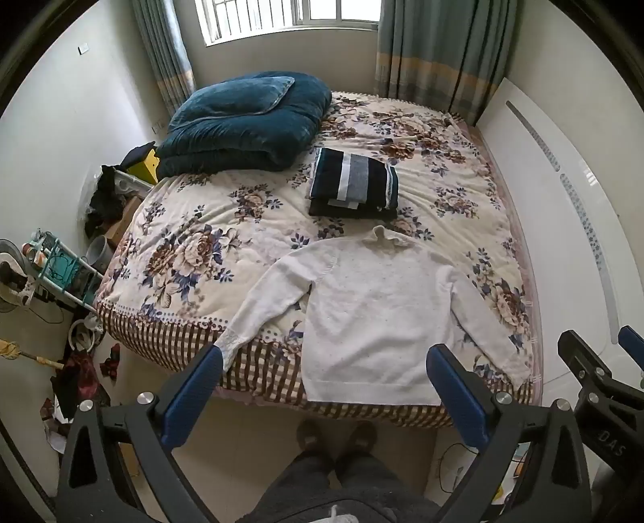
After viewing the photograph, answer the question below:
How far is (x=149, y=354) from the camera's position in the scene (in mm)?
655

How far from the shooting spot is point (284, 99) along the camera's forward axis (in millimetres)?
886

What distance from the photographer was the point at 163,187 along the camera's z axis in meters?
0.941

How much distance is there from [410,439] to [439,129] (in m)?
1.849

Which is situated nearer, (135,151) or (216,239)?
(216,239)

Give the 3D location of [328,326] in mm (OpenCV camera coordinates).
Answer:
(5, 129, 637)

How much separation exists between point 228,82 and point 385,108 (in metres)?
0.894

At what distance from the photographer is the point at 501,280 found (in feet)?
2.332

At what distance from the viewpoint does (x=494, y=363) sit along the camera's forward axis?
1.923 ft

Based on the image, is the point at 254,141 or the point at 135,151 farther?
the point at 135,151

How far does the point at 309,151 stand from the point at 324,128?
0.703ft

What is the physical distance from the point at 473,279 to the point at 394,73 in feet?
4.712

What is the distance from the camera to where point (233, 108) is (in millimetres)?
862

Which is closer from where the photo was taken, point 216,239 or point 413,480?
point 216,239

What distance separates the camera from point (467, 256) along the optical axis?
0.752 metres

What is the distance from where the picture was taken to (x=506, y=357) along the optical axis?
0.585 metres

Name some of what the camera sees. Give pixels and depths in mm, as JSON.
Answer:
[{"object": "white sweater", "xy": [374, 318], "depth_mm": 651}]

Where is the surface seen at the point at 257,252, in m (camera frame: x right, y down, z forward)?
(-0.220, -0.079, 0.758)
